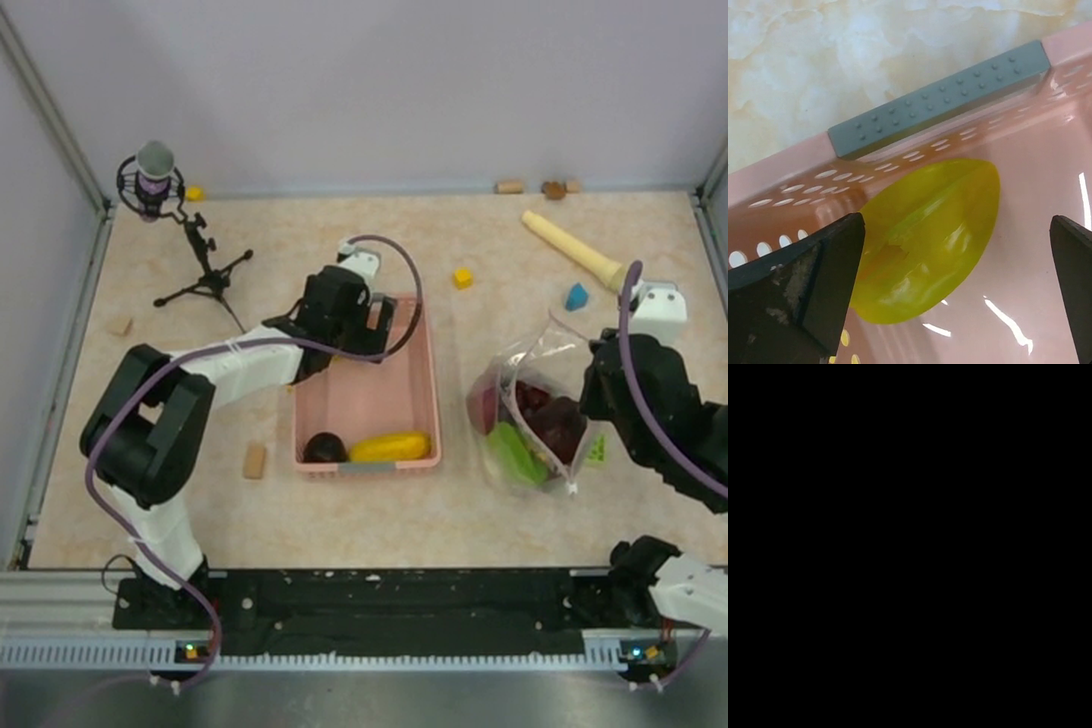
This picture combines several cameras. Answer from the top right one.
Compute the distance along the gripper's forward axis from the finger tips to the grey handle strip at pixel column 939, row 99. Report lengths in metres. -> 0.010 m
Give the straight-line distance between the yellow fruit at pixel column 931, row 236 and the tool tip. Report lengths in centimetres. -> 1.4 cm
